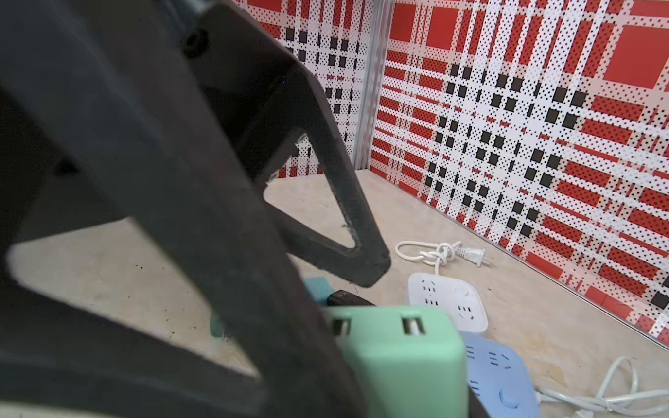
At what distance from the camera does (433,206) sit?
0.78 metres

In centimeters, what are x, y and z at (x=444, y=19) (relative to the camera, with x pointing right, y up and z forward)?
(23.2, 37.1, 67.5)

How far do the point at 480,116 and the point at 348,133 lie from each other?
358 mm

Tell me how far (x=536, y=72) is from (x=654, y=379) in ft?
1.54

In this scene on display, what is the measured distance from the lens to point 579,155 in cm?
51.4

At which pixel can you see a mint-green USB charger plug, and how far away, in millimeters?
(405,383), 66 millimeters

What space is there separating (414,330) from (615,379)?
1.502ft

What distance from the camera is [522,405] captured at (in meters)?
0.28

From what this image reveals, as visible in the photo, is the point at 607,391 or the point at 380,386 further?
the point at 607,391

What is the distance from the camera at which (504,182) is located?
24.73 inches

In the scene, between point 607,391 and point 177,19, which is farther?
point 607,391

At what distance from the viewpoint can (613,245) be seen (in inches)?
19.35

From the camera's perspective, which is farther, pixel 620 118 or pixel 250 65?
pixel 620 118

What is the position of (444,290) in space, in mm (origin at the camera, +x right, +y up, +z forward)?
(147, -101, 415)

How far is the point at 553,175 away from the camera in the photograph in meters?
0.55

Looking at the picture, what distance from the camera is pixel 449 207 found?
74.7 centimetres

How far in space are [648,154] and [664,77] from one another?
101mm

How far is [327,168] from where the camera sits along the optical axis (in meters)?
0.13
